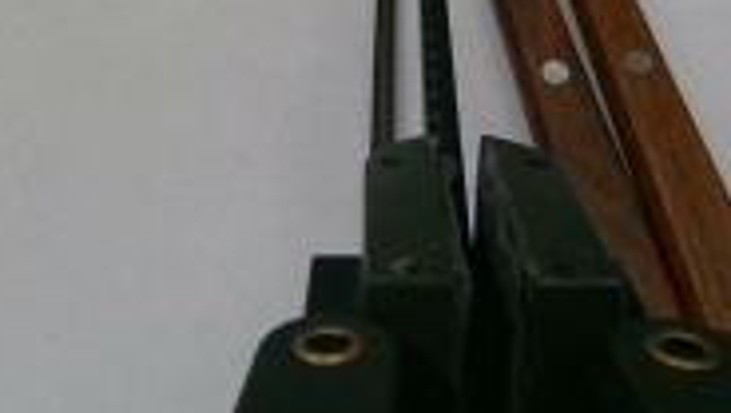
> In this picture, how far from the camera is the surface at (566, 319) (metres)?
approximately 0.073 m
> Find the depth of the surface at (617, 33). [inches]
approximately 7.2 in
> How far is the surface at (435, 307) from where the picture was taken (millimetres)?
approximately 74 mm
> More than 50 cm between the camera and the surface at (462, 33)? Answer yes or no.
no
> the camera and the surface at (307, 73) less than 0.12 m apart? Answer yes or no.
no
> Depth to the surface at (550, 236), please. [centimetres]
approximately 7.9 cm
